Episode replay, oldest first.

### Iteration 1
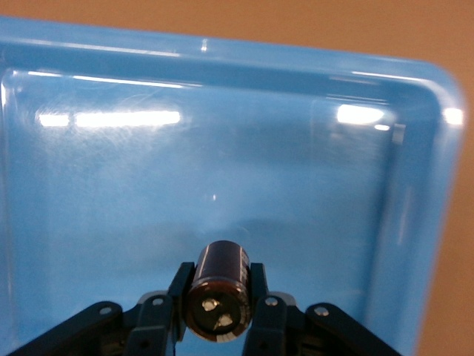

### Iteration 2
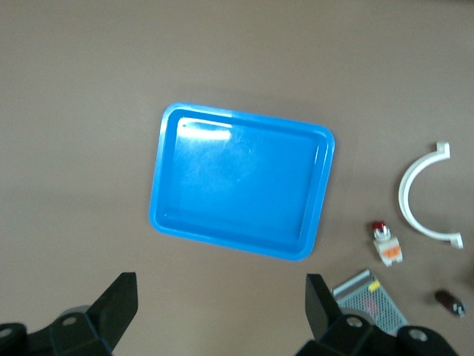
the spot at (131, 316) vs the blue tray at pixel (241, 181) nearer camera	The spot at (131, 316)
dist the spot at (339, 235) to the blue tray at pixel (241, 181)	8.8 inches
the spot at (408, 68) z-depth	20.7 inches
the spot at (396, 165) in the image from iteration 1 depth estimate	8.5 inches
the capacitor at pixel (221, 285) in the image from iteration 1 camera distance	4.8 inches
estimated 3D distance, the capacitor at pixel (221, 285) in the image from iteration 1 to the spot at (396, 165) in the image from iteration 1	6.6 inches
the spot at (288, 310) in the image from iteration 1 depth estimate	4.7 inches
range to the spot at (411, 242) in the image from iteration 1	8.1 inches
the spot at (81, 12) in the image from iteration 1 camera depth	7.4 inches
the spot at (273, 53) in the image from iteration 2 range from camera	21.5 inches
